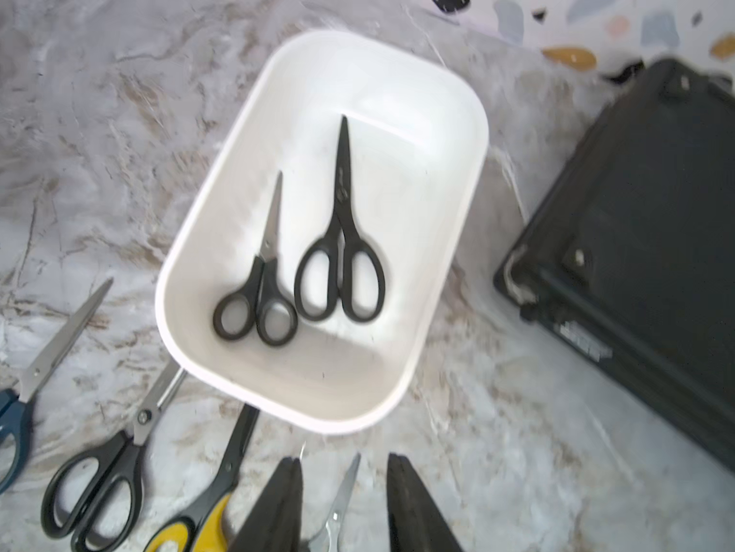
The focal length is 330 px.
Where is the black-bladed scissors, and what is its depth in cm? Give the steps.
Location: (341, 222)
Edge pixels: (339, 297), (345, 116)
Size in pixels = √((345 − 339)² + (297 − 116)²) = 181 px
True size ≈ 15.5 cm
Distance = focal length × true size / size in pixels = 330 × 15.5 / 181 = 28.3 cm
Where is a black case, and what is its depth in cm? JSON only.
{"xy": [659, 262], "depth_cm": 21.3}
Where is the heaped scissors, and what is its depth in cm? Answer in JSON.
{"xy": [6, 407], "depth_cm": 24.0}
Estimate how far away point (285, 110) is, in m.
0.267
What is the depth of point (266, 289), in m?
0.260
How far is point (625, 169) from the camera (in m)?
0.226
